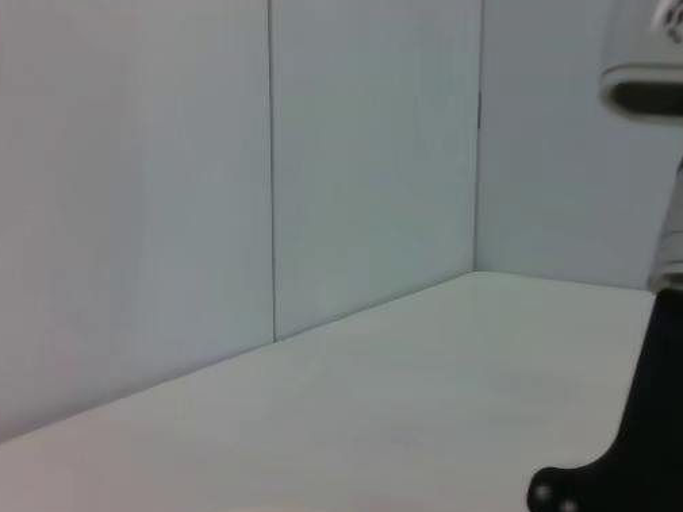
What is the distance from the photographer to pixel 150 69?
599mm

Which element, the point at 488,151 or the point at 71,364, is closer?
the point at 71,364

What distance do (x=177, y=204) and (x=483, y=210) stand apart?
50.1cm

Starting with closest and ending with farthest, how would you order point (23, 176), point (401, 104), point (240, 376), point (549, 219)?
point (23, 176)
point (240, 376)
point (401, 104)
point (549, 219)

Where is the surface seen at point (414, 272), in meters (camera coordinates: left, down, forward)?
(-0.083, 0.018, 0.928)

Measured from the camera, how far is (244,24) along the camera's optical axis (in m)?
0.667

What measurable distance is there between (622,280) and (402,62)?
1.174 feet

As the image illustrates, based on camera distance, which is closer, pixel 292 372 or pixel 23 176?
pixel 23 176

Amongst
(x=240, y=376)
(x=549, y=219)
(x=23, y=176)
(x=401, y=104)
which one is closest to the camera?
(x=23, y=176)

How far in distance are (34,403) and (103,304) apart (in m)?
0.080

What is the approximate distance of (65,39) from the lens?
1.776 feet

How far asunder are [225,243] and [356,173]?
189mm

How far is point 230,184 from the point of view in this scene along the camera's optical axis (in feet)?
2.219

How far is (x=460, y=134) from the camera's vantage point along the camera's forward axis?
3.215 ft

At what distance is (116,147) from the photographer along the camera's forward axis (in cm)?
58.4

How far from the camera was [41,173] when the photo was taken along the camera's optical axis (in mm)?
541

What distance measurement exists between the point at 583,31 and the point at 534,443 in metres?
0.561

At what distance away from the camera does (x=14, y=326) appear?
21.25 inches

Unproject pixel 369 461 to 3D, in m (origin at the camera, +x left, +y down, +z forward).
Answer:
(-0.017, 0.125, 0.502)

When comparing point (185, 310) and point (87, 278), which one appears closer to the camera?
point (87, 278)

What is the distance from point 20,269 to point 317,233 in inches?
11.88

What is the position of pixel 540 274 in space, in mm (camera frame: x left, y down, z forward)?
(-243, 23, 1004)

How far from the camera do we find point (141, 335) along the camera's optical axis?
62.3cm
